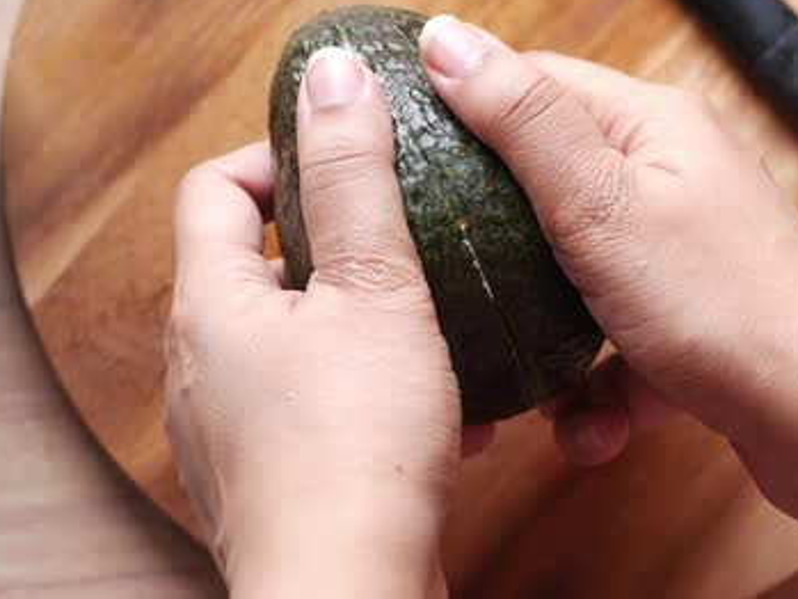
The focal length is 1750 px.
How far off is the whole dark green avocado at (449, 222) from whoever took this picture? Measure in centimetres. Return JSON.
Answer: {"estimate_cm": 41.0}
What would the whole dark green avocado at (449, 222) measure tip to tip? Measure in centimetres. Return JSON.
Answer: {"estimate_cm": 10.5}
